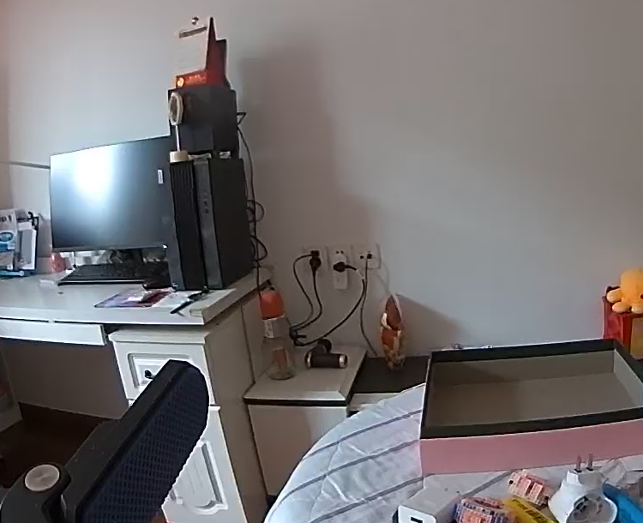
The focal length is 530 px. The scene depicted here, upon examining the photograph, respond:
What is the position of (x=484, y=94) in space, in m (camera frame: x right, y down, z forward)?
(0.500, -0.519, 1.530)

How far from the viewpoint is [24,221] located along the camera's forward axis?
1998 millimetres

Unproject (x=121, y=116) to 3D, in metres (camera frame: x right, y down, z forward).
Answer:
(-0.770, -0.518, 1.838)

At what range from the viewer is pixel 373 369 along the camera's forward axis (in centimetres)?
163.2

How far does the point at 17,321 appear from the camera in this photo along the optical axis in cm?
141.1

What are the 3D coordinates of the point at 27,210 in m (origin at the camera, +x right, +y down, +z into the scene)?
(-1.286, -0.182, 2.025)

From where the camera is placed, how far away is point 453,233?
162.2 centimetres

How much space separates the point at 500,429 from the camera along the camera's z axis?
50.9 centimetres

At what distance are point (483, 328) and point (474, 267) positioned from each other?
0.206m

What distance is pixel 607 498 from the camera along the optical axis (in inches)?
15.68

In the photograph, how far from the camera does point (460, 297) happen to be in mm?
1651

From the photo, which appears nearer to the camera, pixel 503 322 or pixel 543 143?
pixel 543 143

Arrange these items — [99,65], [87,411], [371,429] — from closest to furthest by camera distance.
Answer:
[371,429] < [99,65] < [87,411]

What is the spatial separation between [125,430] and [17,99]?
239.8 cm

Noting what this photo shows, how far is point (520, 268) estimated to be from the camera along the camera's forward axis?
1.592 meters

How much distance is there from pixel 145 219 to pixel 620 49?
165.5 centimetres

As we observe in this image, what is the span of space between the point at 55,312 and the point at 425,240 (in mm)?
1156

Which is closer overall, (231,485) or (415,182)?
(231,485)

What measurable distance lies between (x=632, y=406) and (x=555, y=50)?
4.202 feet

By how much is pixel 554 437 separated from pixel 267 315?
1078 mm

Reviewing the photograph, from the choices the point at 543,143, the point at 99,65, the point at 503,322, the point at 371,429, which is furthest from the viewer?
the point at 99,65

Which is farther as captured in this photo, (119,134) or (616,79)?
(119,134)

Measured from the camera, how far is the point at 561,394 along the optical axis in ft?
2.139
